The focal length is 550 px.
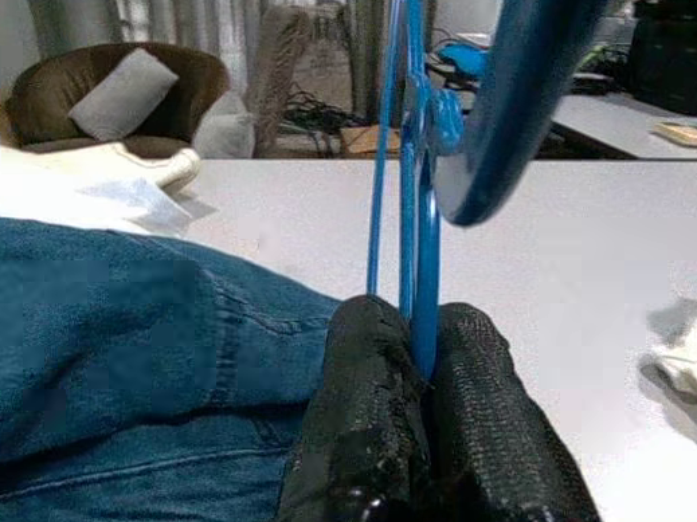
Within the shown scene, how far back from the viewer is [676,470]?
0.789ft

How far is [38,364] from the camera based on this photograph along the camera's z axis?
18.2cm

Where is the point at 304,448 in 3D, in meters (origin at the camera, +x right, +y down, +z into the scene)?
(-0.005, 0.021, 0.061)

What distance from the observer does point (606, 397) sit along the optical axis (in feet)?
0.921

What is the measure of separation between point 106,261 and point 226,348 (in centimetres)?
5.6

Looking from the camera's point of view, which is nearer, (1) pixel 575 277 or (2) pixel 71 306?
(2) pixel 71 306

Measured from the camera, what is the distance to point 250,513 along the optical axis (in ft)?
0.695

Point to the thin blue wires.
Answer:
(410,161)

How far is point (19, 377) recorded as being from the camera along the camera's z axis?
178 millimetres

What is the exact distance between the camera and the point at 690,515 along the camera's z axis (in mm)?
219

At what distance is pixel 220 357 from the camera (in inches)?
8.43

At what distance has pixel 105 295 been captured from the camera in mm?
197

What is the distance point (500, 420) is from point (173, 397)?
6.77 inches

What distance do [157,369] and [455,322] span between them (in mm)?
152

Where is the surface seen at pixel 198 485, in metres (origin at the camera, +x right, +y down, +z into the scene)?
(-0.058, 0.087, 0.208)

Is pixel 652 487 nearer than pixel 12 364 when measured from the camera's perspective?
No

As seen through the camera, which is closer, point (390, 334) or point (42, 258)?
point (390, 334)

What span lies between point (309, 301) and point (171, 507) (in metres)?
0.101
